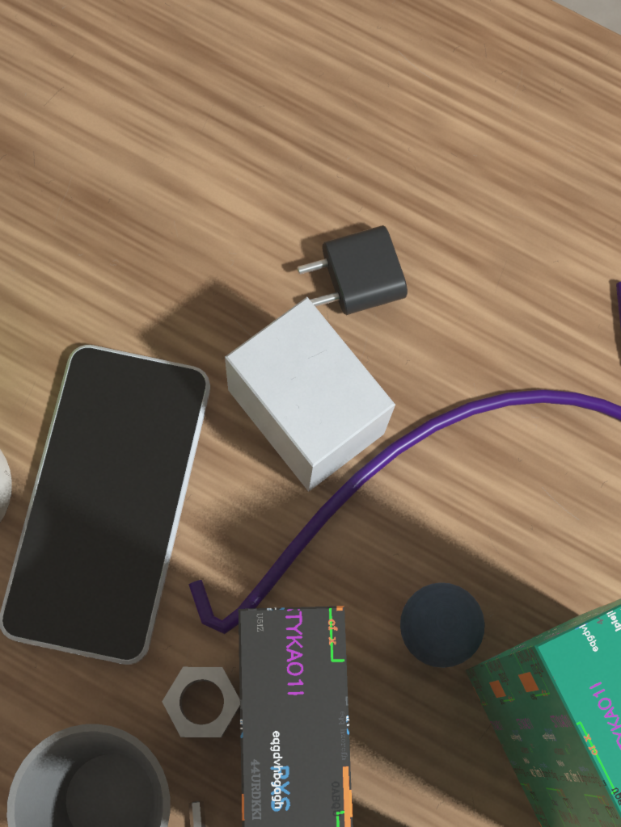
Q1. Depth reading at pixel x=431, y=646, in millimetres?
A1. 598 millimeters

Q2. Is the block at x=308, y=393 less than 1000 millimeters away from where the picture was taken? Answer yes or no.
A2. yes

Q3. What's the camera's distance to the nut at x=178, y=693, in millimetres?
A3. 606 millimeters

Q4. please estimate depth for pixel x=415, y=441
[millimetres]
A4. 651 millimeters

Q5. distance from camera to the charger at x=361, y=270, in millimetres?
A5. 659 millimeters

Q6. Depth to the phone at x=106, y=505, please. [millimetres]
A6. 636 millimeters

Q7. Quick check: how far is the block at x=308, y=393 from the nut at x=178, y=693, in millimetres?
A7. 153 millimeters

